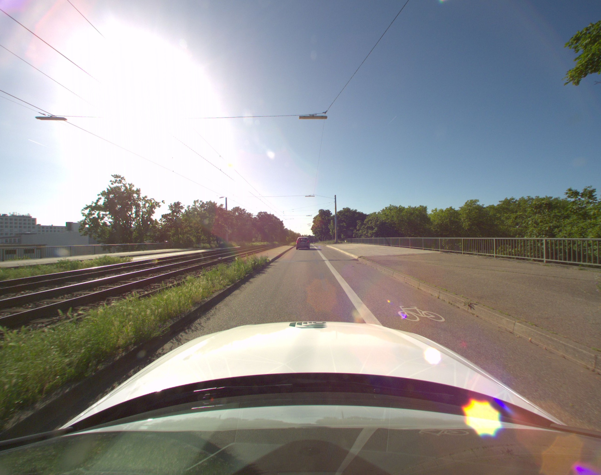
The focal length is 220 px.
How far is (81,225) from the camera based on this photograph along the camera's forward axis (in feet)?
169

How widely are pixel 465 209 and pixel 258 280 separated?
68.5 metres

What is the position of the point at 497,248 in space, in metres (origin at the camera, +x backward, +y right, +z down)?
(-11.14, 9.53, 0.58)

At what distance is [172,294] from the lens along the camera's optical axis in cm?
477

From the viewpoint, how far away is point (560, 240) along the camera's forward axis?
9.08 meters

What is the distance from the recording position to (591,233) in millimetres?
7927

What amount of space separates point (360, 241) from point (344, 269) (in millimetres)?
30333

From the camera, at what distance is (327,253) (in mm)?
19369

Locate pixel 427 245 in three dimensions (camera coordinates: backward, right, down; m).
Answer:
(-17.57, 9.58, 0.69)

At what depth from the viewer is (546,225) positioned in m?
9.43

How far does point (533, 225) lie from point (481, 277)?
19.4 feet

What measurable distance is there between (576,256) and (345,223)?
5472 centimetres

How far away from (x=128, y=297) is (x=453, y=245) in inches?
657

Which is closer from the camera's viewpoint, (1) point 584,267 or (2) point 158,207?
(1) point 584,267

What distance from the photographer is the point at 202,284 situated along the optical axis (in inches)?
213

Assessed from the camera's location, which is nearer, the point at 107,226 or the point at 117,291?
the point at 117,291

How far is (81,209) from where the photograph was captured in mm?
49185

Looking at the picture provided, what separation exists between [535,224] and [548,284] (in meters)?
6.24

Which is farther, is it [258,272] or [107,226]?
[107,226]

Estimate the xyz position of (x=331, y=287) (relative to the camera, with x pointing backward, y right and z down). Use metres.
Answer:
(-6.74, 0.81, 1.51)

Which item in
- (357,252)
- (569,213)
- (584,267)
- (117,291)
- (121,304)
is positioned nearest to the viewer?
(121,304)

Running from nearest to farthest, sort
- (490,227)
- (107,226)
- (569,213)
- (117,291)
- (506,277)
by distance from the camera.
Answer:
1. (117,291)
2. (506,277)
3. (569,213)
4. (107,226)
5. (490,227)

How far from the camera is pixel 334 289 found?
648 centimetres
